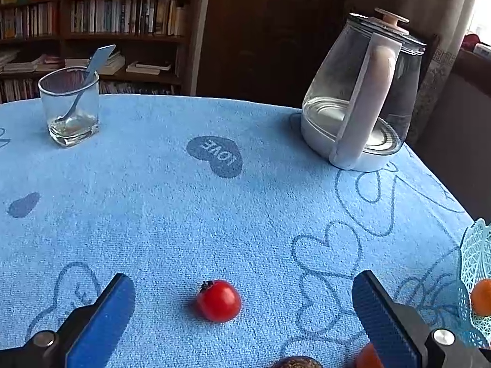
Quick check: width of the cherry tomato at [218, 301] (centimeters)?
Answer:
3.1cm
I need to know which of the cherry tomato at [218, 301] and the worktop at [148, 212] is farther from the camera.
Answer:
The worktop
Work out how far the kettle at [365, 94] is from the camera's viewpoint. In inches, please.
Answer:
10.5in
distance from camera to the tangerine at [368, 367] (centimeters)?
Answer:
16.2cm
